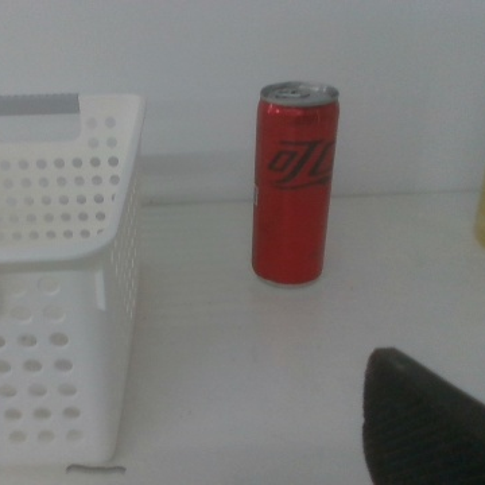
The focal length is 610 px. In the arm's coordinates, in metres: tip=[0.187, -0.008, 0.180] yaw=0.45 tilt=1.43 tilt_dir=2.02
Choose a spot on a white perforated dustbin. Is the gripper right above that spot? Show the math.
White perforated dustbin: at (51, 270)
Spot straight below the gripper: below the picture
Error right in the picture ≈ -0.047 m
Error up in the picture ≈ 0.123 m
Picture right, in the arm's axes = (cos(yaw), sin(yaw)) = (cos(0.45), sin(0.45)) = (0.900, 0.435)
Picture up, in the arm's axes = (-sin(yaw), cos(yaw)) = (-0.435, 0.900)
Move = error right × picture right + error up × picture up = -0.047 × (0.900, 0.435) + 0.123 × (-0.435, 0.900) = (-0.096, 0.090) m
Goal = tip + move = (0.187, -0.008) + (-0.096, 0.090) = (0.091, 0.082) m
Distance to move = √((-0.096)² + 0.090²) = 0.132 m
Lined up (within 0.02 m)? 0.132 ≥ 0.02, so no
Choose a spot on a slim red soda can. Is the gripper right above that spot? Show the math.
Slim red soda can: at (297, 185)
Spot straight below the gripper: below the picture
Error right in the picture ≈ 0.095 m
Error up in the picture ≈ 0.306 m
Picture right, in the arm's axes = (cos(yaw), sin(yaw)) = (cos(0.45), sin(0.45)) = (0.900, 0.435)
Picture up, in the arm's axes = (-sin(yaw), cos(yaw)) = (-0.435, 0.900)
Move = error right × picture right + error up × picture up = 0.095 × (0.900, 0.435) + 0.306 × (-0.435, 0.900) = (-0.048, 0.317) m
Goal = tip + move = (0.187, -0.008) + (-0.048, 0.317) = (0.139, 0.309) m
Distance to move = √((-0.048)² + 0.317²) = 0.321 m
Lined up (within 0.02 m)? 0.321 ≥ 0.02, so no
